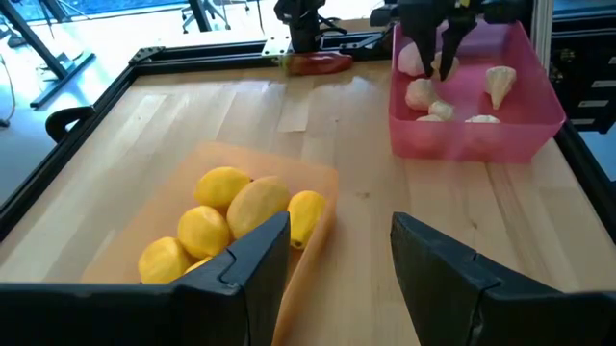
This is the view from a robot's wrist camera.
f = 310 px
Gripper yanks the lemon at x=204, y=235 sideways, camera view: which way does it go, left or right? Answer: right
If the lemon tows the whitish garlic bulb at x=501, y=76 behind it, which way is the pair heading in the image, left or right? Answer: left
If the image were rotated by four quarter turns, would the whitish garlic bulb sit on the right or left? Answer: right
